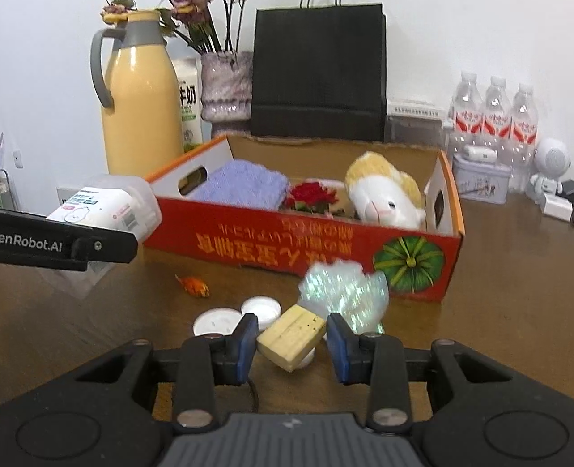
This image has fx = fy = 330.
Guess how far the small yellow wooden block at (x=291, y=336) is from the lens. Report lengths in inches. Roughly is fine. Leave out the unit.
5
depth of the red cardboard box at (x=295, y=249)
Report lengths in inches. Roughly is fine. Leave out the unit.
11
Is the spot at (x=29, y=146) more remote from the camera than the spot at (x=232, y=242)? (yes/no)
Yes
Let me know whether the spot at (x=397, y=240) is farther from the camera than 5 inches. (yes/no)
Yes
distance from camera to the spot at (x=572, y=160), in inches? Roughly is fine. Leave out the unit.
20
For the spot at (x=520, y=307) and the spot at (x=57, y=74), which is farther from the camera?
spot at (x=57, y=74)
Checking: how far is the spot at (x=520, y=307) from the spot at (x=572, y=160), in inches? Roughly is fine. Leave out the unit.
21
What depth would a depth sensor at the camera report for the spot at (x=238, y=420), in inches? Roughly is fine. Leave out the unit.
2
